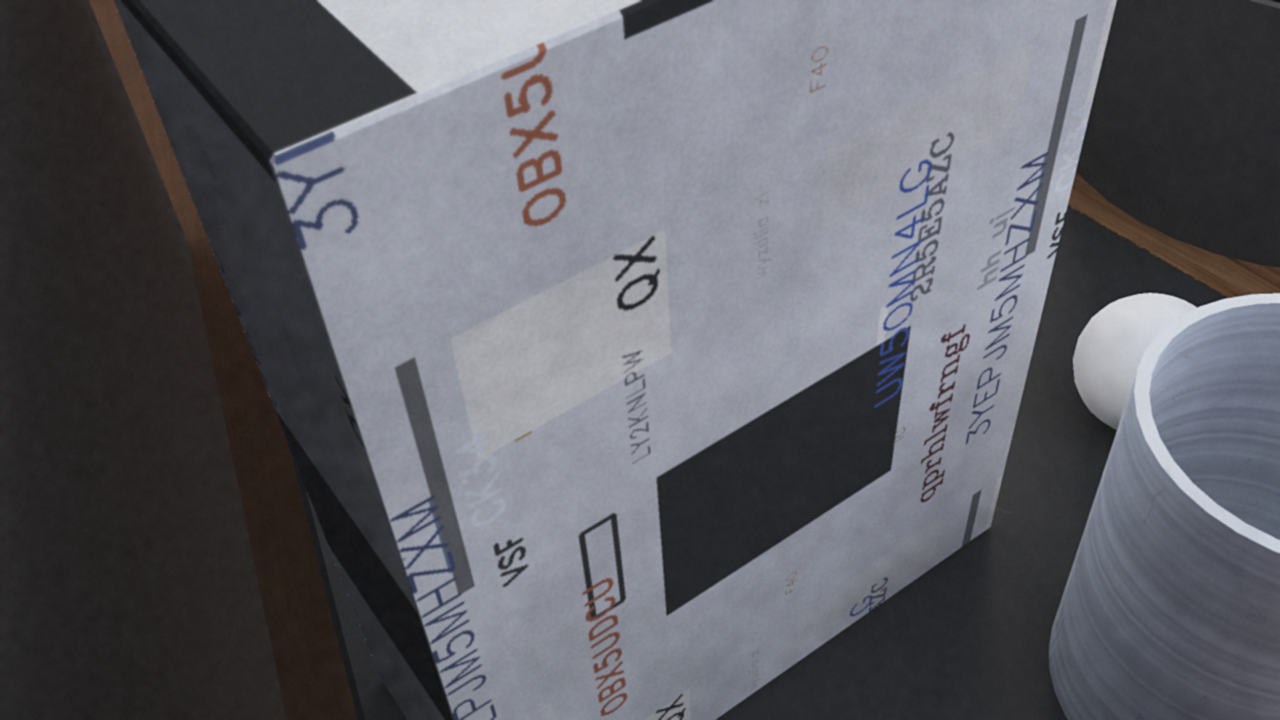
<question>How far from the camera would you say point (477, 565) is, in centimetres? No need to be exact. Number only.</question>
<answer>23</answer>
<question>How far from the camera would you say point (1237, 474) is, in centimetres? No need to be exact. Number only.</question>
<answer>32</answer>
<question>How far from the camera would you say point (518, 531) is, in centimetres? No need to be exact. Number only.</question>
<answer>23</answer>
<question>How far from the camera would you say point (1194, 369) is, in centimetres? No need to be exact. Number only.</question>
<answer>29</answer>
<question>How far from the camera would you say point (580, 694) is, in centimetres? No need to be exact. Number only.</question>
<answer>28</answer>
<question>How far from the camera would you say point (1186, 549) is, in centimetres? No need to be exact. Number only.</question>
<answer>25</answer>
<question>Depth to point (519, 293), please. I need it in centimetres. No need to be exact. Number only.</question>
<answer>19</answer>
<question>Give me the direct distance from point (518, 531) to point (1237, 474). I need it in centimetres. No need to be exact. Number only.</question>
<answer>20</answer>
